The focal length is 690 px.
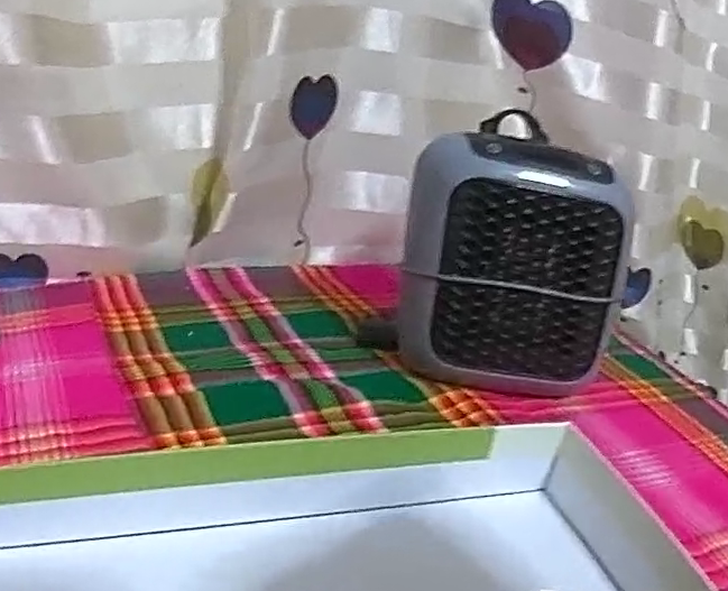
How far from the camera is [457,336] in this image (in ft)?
1.149

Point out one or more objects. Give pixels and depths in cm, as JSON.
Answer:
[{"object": "grey heater", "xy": [518, 287], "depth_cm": 34.1}, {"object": "green-rimmed white box", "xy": [243, 478], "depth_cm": 22.9}]

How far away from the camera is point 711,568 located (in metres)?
0.262

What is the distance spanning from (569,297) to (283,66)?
222 mm

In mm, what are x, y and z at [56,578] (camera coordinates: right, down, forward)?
(-101, 90, 196)

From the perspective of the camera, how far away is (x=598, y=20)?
0.497m

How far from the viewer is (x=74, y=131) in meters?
0.396

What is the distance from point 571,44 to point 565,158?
22.7 centimetres

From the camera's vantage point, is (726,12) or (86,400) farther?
(726,12)

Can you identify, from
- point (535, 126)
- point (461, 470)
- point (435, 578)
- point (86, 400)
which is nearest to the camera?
point (435, 578)

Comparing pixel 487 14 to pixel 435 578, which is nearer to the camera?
pixel 435 578

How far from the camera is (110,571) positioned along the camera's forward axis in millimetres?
203

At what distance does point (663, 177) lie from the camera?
57.1 cm

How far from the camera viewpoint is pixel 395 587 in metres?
0.221

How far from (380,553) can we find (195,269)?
294 millimetres

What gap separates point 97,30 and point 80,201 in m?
0.113

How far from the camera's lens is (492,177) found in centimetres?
32.7

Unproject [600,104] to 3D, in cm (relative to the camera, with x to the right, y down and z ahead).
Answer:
(19.3, -16.4, 53.1)
